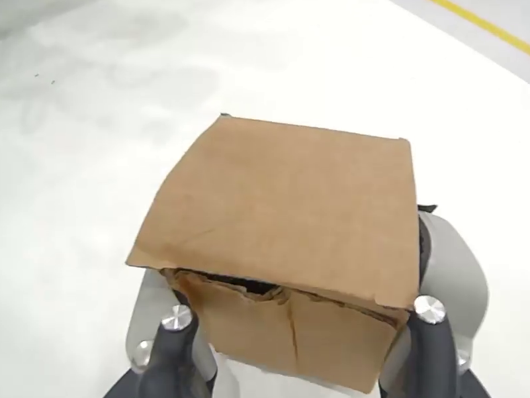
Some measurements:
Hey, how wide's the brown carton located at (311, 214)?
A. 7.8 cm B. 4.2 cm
A. 7.8 cm
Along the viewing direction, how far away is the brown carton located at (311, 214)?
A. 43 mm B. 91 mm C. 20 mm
B. 91 mm
